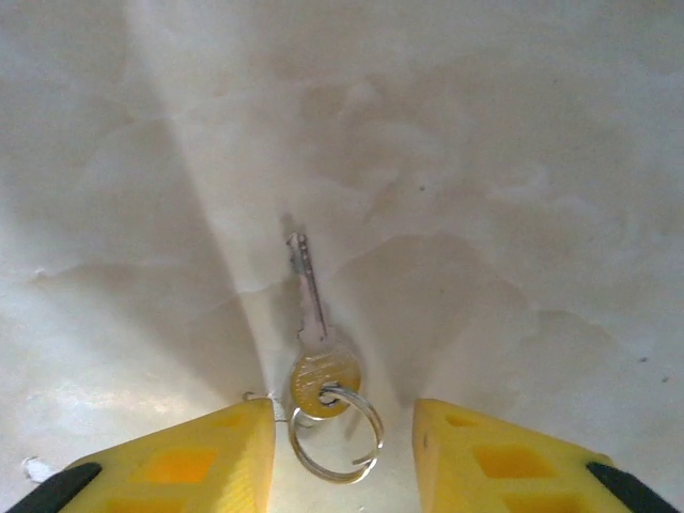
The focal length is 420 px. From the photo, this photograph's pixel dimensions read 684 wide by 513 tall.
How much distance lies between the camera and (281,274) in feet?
0.293

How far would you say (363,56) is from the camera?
3.26 inches

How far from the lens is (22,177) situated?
0.082m

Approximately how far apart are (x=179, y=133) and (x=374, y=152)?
3.9 centimetres

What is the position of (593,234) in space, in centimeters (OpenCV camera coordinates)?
(5.6, -0.6, 9.2)

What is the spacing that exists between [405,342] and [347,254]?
0.078ft

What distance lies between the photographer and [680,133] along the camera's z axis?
90 mm

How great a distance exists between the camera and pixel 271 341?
92 millimetres

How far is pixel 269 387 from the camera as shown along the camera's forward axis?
93 mm

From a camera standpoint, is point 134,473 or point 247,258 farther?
point 247,258

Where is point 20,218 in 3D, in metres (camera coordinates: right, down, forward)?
(-0.065, -0.009, 0.084)

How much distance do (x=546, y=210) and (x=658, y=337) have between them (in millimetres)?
42

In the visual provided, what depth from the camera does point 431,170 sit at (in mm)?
88

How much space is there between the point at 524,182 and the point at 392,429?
0.205 feet

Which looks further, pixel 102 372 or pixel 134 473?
pixel 102 372

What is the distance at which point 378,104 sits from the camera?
8.5 centimetres
